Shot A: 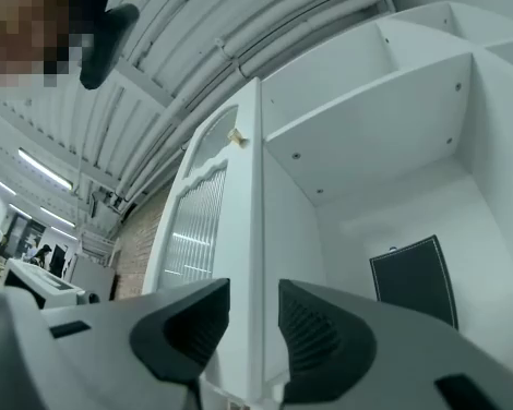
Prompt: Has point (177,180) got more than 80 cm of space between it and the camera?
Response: No.

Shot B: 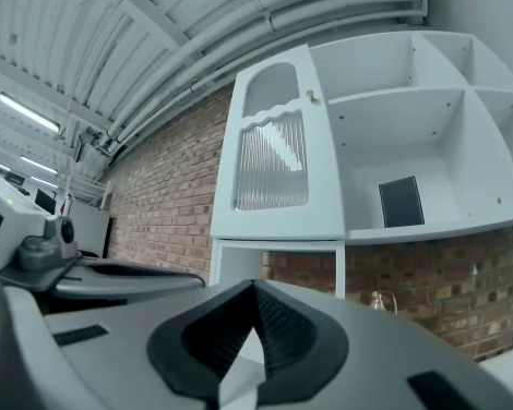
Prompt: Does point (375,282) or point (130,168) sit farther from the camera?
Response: point (130,168)

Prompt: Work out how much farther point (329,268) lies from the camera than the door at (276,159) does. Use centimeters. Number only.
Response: 14.4

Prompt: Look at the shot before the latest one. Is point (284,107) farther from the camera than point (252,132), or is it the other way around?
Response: point (284,107)

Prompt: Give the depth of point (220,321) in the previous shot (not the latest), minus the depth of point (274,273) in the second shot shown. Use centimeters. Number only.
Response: -51.3

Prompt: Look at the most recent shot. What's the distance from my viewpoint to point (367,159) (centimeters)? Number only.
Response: 47.8

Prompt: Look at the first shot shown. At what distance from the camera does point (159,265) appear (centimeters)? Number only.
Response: 28.2

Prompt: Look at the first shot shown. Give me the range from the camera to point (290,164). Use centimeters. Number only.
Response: 29.5

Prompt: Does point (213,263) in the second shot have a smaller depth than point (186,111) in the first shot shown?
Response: Yes.

